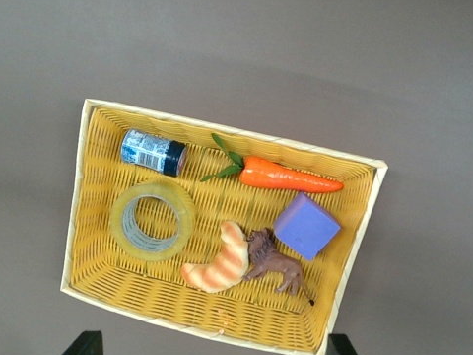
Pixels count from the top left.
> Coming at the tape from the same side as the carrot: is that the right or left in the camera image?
Right
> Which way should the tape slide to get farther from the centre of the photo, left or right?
Left
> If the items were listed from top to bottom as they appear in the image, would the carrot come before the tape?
Yes
